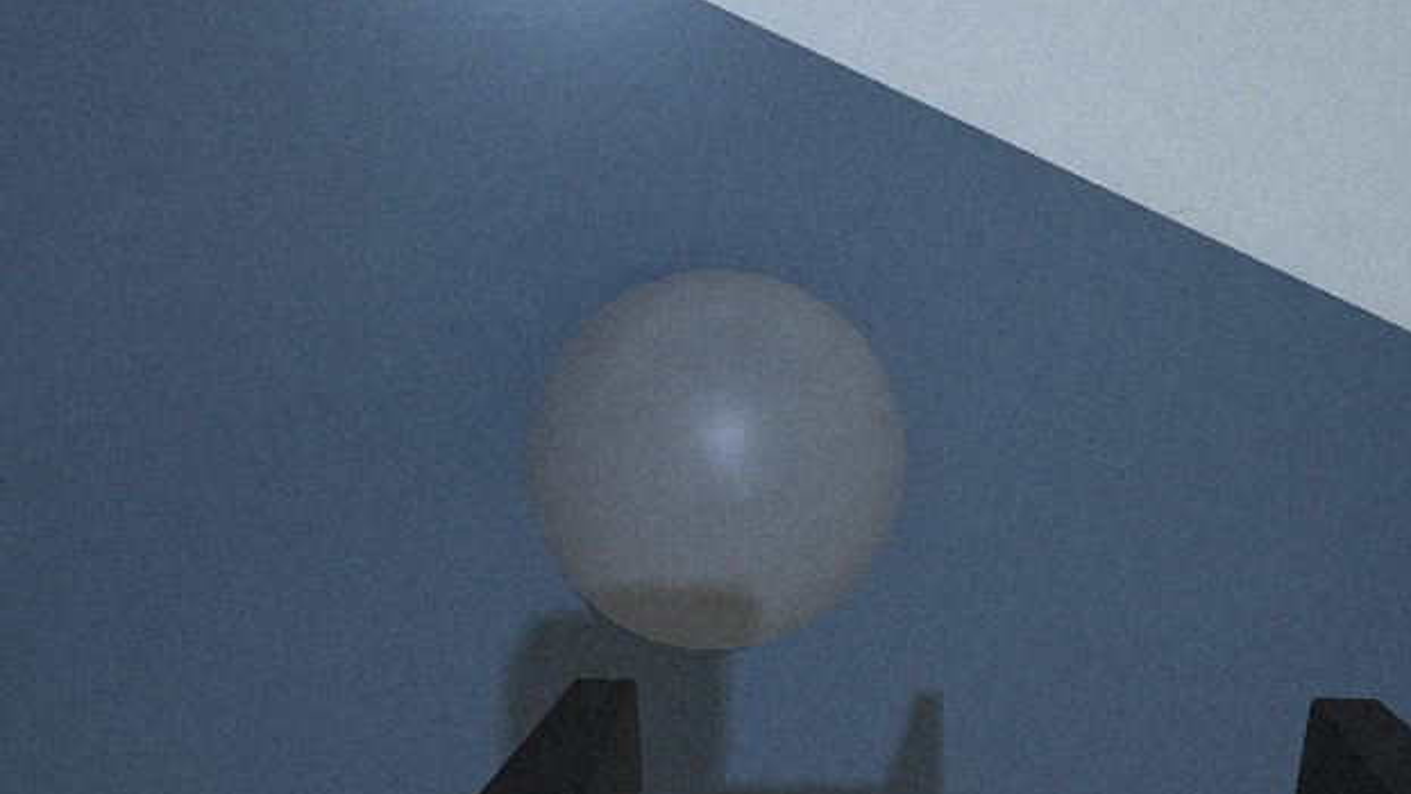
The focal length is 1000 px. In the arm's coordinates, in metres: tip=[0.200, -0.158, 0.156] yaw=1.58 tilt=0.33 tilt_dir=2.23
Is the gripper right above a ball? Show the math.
Ball: pixel (715, 459)
Spot straight below the gripper: (814, 528)
Offset right in the picture ≈ -0.016 m
Offset up in the picture ≈ 0.012 m
Picture right, in the arm's axes = (cos(yaw), sin(yaw)) = (cos(1.58), sin(1.58)) = (-0.009, 1.000)
Picture up, in the arm's axes = (-sin(yaw), cos(yaw)) = (-1.000, -0.009)
Move = offset right · picture right + offset up · picture up = -0.016 · (-0.009, 1.000) + 0.012 · (-1.000, -0.009) = (-0.012, -0.016) m
Goal = tip + move = (0.200, -0.158) + (-0.012, -0.016) = (0.188, -0.174) m
Length of the move = √((-0.012)² + (-0.016)²) = 0.02000 m
Lined up (within 0.02 m)? 0.02000 ≥ 0.02, so no
